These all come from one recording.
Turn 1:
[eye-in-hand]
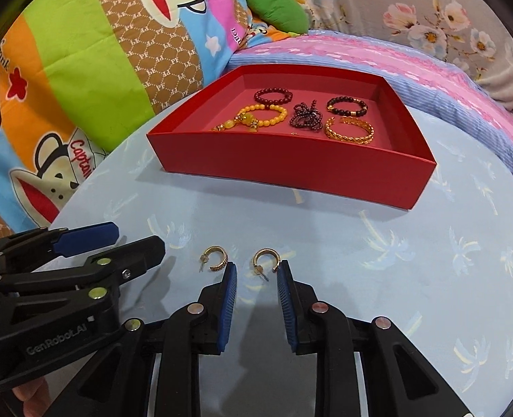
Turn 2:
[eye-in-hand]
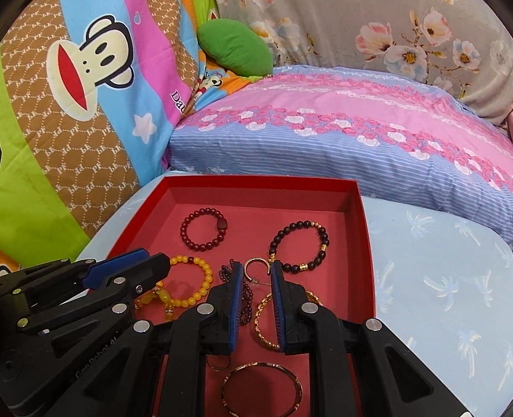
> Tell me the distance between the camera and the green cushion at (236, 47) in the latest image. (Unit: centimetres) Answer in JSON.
{"answer_cm": 60.1}
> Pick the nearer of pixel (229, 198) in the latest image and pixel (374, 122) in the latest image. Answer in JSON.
{"answer": "pixel (229, 198) in the latest image"}
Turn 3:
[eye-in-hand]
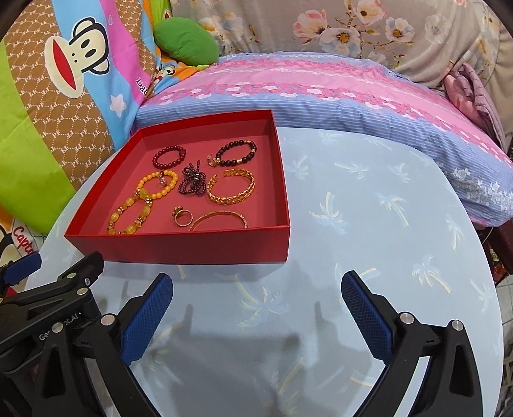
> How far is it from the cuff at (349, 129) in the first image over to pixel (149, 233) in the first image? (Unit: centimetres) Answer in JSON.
{"answer_cm": 23.7}
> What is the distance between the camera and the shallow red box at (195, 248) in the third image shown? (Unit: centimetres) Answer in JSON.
{"answer_cm": 16.2}
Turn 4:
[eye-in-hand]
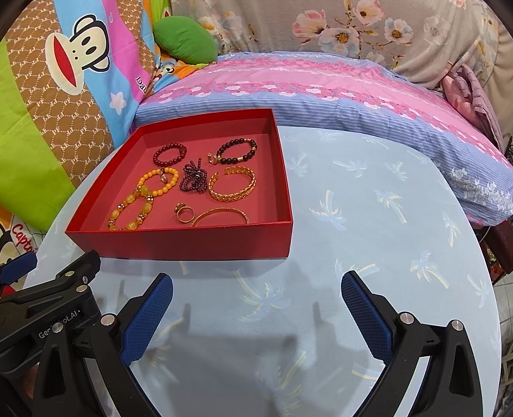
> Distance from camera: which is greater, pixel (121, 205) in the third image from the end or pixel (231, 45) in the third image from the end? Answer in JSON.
{"answer": "pixel (231, 45) in the third image from the end"}
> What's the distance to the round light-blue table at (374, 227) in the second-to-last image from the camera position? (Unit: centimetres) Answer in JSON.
{"answer_cm": 19.6}
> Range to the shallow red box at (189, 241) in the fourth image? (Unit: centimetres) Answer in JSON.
{"answer_cm": 16.1}
